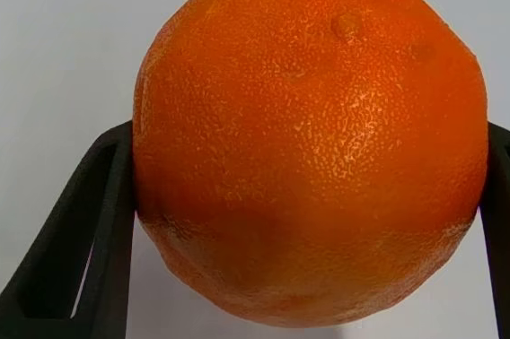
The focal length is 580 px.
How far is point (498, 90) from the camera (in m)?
0.27
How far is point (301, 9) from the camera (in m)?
0.10
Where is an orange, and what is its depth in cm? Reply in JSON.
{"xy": [308, 128], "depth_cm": 9.4}
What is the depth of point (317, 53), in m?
0.10
